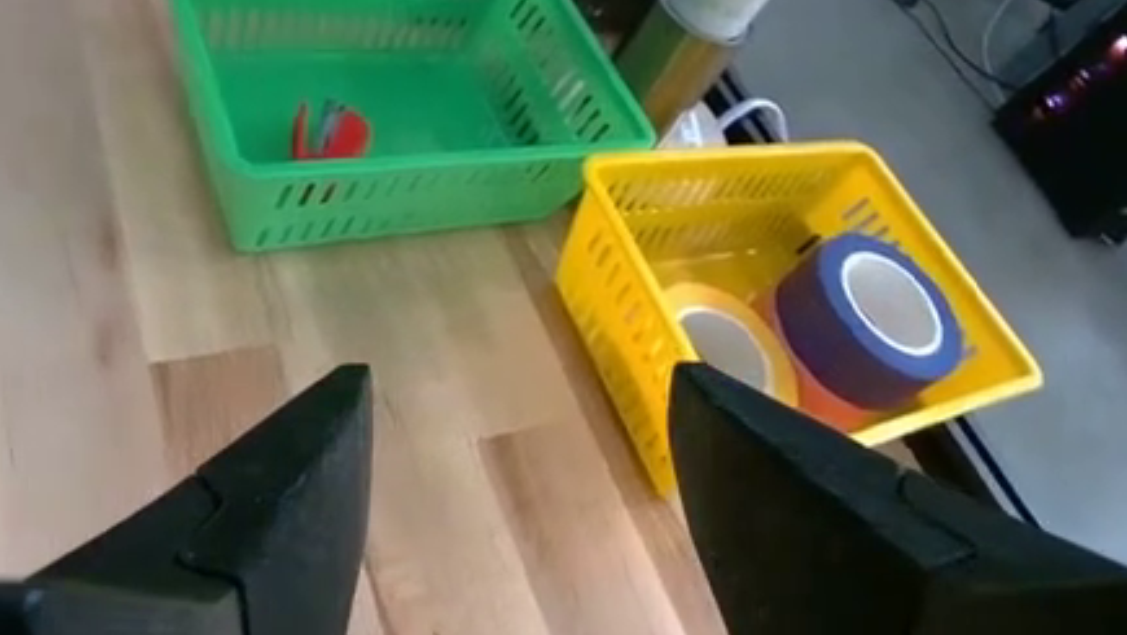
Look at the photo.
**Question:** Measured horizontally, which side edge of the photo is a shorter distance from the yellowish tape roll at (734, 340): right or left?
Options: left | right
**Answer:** right

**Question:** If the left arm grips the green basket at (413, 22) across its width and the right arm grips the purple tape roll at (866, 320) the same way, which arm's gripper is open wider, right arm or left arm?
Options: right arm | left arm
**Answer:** left arm

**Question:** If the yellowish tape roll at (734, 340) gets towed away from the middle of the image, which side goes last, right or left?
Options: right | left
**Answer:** left

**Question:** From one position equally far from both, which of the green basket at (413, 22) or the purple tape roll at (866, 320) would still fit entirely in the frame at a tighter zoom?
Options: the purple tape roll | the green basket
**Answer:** the purple tape roll

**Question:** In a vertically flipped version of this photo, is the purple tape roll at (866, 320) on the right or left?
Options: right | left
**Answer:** right

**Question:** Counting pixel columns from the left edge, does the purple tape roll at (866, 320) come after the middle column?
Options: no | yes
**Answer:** yes

